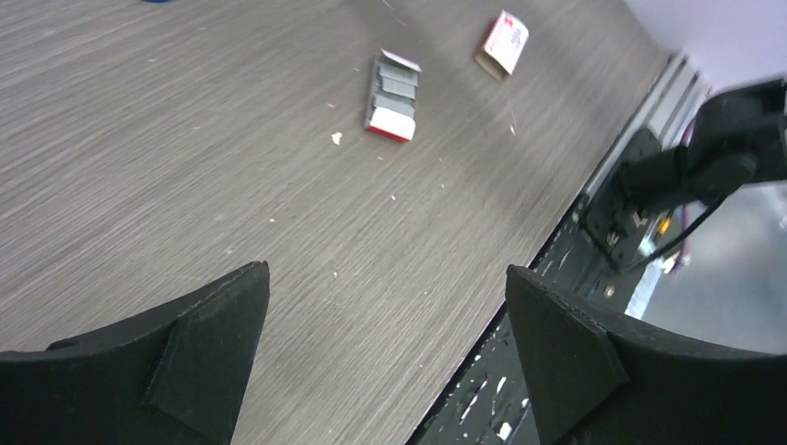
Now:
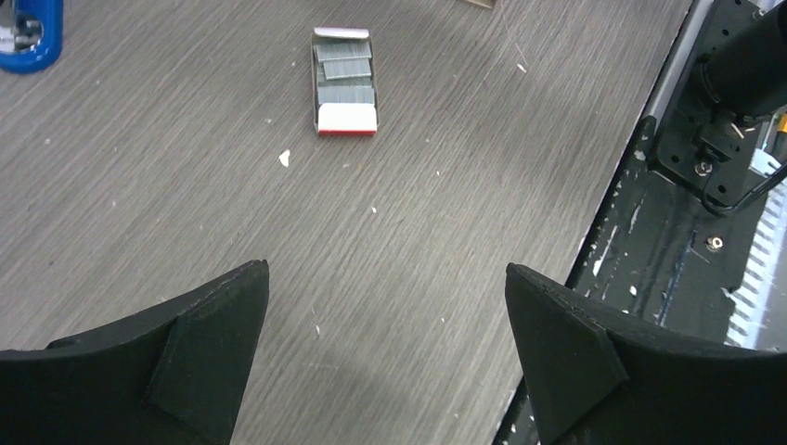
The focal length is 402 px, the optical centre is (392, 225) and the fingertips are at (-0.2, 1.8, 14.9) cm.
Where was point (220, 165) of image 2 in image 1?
[287, 126]
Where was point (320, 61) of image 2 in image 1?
[381, 75]
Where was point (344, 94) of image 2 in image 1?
[393, 105]
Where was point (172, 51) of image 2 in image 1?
[268, 26]
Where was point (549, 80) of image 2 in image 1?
[529, 145]
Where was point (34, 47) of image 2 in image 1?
out of view
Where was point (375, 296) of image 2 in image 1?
[381, 261]
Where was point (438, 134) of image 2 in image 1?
[448, 158]
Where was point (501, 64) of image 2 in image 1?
[500, 122]
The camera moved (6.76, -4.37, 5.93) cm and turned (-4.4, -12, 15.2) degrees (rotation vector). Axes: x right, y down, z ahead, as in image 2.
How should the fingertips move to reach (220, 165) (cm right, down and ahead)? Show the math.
In image 1: (287, 126)
Lens distortion: small
Corrected for the turn = (287, 126) rotated by (4.4, 12, -15.2) degrees = (346, 117)
Disparity in x = 346 - 220 = 126 px
Pixels from centre = 346 - 392 = -46 px
Depth = (focal length * move right - pixels from centre * move ahead) / disparity = (402 * 6.76 - (-46) * 5.93) / 126 = (2717.52 - (-272.78)) / 126 = 2990.3 / 126 = 23.7 cm
Right of the camera = (x - centre x) * depth / focal length = (220 - 392) * 23.7 / 402 = -10.1 cm
Down from the camera = (y - centre y) * depth / focal length = (165 - 225) * 23.7 / 402 = -3.5 cm
From the fingertips = (right, down, depth) - fingertips = (-10.1, -3.5, 23.7) - (-0.2, 1.8, 14.9) = (-9.9, -5.3, 8.8) cm
Between the fingers? no
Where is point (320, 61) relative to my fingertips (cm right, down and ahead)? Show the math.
In image 1: (381, 75)
Lens distortion: small
Corrected for the turn = (381, 75) rotated by (4.4, 12, -15.2) degrees = (421, 35)
Disparity in x = 421 - 320 = 101 px
Pixels from centre = 421 - 392 = 29 px
Depth = (focal length * move right - pixels from centre * move ahead) / disparity = (402 * 6.76 - 29 * 5.93) / 101 = (2717.52 - 171.97) / 101 = 2545.55 / 101 = 25.2 cm
Right of the camera = (x - centre x) * depth / focal length = (320 - 392) * 25.2 / 402 = -4.5 cm
Down from the camera = (y - centre y) * depth / focal length = (61 - 225) * 25.2 / 402 = -10.3 cm
From the fingertips = (right, down, depth) - fingertips = (-4.5, -10.3, 25.2) - (-0.2, 1.8, 14.9) = (-4.3, -12.1, 10.3) cm
Between the fingers? no
